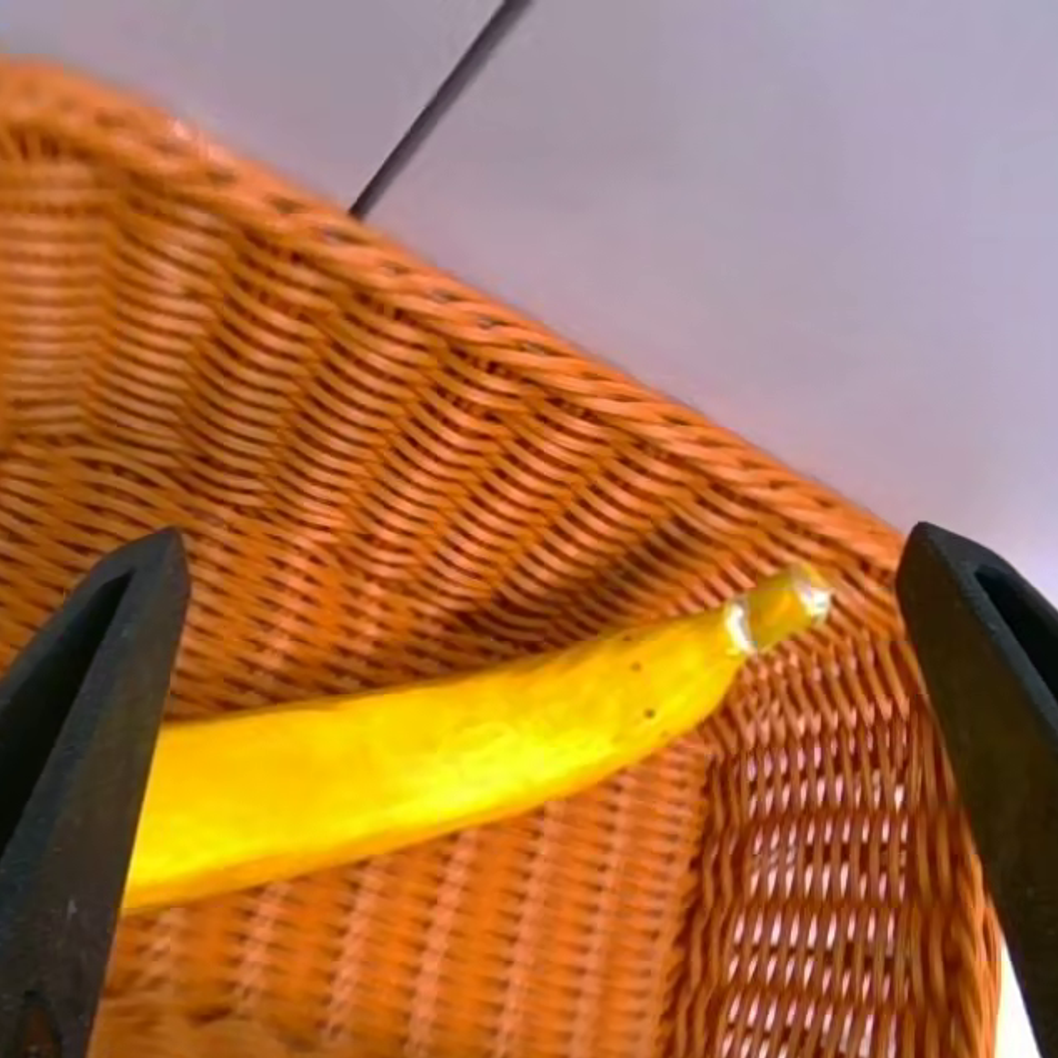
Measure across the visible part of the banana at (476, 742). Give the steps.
Physical size ≈ 3.4 cm
Opposite edges: (460, 677), (496, 819)
Size in the image = √((496 - 460)² + (819 - 677)²) = 146 px
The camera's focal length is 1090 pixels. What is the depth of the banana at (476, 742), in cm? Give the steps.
Distance from the camera = focal length × physical size / size in the image = 1090 × 3.4 / 146 = 25.4 cm
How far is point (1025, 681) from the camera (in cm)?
9.0
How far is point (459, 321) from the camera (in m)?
0.224
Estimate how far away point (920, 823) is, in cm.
27.9
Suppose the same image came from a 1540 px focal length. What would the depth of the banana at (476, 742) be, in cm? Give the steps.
Distance from the camera = focal length × physical size / size in the image = 1540 × 3.4 / 146 = 35.9 cm
